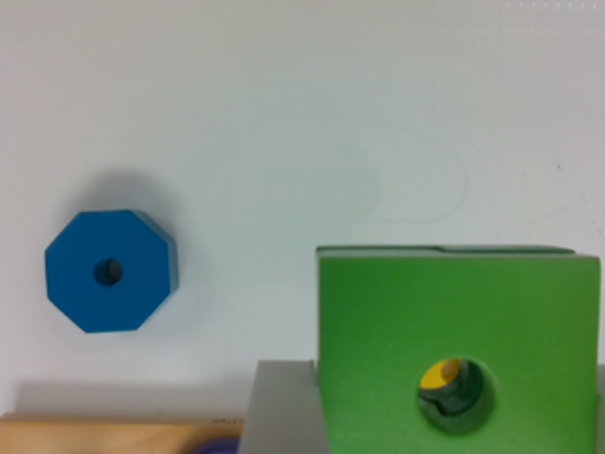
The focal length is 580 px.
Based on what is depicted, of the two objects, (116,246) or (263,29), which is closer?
(116,246)

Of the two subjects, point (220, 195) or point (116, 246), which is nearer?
point (116, 246)

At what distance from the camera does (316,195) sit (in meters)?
0.365

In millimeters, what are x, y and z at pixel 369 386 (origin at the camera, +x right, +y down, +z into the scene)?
(13, 31, 112)

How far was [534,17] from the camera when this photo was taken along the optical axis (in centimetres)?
36.7

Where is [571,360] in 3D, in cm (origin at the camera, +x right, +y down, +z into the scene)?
(5.1, 2.6, 11.2)

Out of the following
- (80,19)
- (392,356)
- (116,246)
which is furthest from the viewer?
(80,19)

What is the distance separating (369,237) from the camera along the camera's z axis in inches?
14.43

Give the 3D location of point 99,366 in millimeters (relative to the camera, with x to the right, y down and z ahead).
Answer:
(-127, 87, 362)

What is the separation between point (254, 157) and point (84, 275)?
12.2 cm

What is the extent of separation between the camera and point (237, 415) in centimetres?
36.6

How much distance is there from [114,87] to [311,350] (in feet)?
0.669

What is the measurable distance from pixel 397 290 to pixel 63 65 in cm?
31.7

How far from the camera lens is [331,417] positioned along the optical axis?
11.2cm

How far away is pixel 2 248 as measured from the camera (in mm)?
359

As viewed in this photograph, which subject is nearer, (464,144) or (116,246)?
(116,246)

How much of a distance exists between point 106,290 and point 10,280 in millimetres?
72

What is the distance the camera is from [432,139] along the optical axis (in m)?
0.366

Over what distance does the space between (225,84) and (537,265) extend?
0.932 ft

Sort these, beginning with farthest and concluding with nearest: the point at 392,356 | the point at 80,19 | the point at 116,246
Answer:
the point at 80,19, the point at 116,246, the point at 392,356

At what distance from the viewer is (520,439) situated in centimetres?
11.2

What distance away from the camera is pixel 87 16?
35.8cm

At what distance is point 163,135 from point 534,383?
29.4 cm
